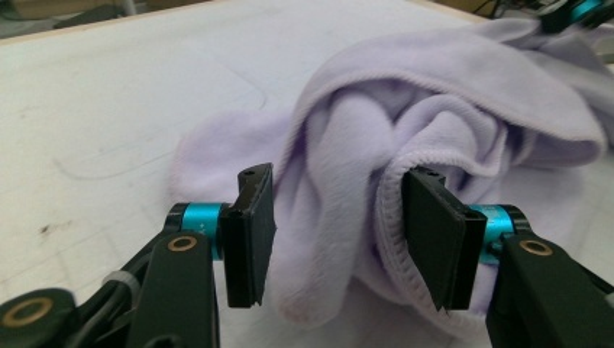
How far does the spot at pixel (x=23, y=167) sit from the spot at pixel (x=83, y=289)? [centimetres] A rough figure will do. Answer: Around 10 centimetres.
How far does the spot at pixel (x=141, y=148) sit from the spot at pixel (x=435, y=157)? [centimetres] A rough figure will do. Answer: Around 17 centimetres.
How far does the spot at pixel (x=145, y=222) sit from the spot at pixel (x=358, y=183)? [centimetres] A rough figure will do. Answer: Around 12 centimetres.
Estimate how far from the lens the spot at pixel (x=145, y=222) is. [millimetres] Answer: Around 158 millimetres.
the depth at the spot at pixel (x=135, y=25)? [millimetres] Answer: Around 333 millimetres.
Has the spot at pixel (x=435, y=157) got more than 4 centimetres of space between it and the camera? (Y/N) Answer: Y.
